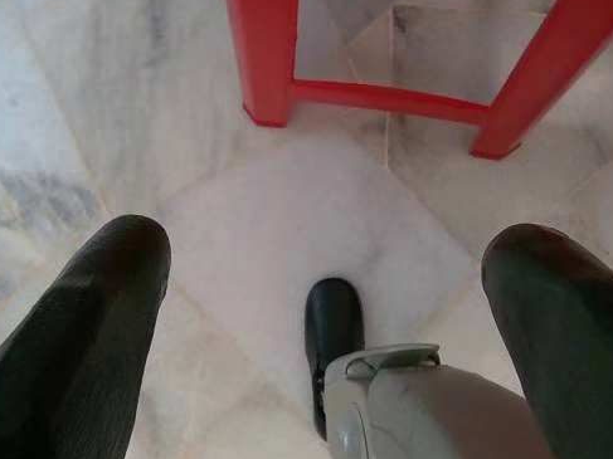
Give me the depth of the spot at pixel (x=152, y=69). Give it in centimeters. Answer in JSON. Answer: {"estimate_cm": 65.2}
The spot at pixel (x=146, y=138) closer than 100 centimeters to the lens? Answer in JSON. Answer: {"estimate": true}
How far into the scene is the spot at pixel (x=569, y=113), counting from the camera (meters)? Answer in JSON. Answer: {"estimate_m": 0.635}
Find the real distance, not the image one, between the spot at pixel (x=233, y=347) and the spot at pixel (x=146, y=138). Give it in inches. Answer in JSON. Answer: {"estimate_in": 11.4}
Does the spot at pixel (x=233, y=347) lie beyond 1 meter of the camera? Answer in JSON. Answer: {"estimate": false}
